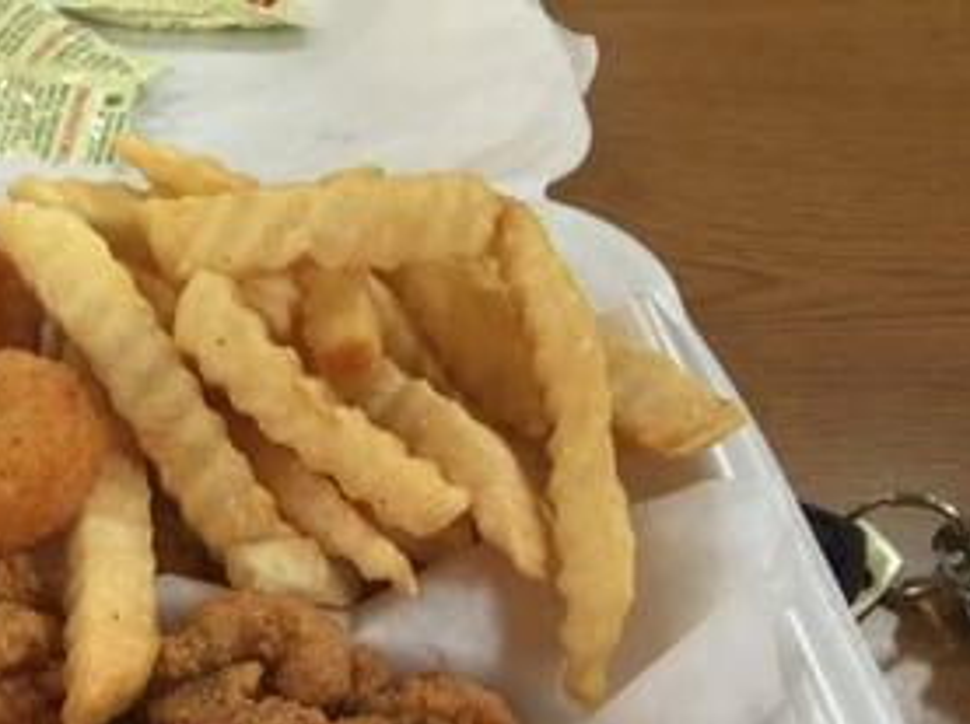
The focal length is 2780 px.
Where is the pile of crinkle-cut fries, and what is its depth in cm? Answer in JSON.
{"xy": [344, 389], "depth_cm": 42.6}
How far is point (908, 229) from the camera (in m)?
0.57
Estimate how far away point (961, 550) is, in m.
0.47
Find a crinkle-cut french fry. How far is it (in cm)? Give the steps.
Pixel: (572, 452)
Edge pixels: (530, 211), (600, 701)
Size in the image = √((600 - 530)² + (701 - 211)²) = 495 px
Actual size ≈ 7.3 cm
Depth = focal length × actual size / size in the image = 2780 × 7.3 / 495 = 41.0 cm
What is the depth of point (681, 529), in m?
0.43
